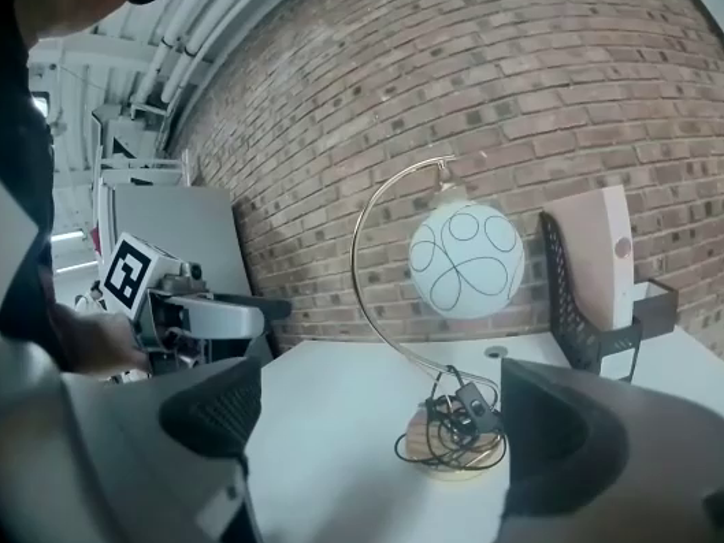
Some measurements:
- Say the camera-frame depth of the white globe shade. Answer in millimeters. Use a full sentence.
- The camera is separated from the white globe shade by 176 millimetres.
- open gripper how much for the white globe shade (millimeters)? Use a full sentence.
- A grasp on the white globe shade requires a jaw opening of about 115 millimetres.
